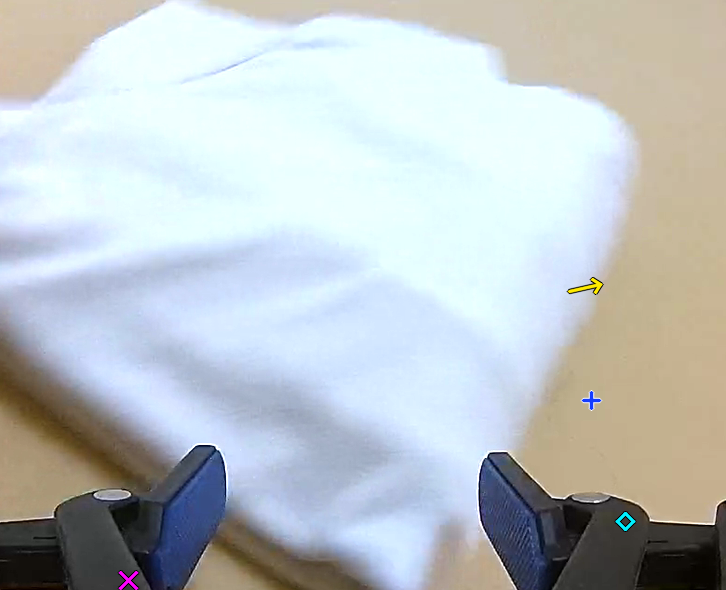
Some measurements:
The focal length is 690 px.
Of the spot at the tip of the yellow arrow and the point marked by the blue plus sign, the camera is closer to the point marked by the blue plus sign.
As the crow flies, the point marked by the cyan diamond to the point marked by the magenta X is six centimetres.
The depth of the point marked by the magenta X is seven centimetres.
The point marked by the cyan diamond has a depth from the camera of nine centimetres.
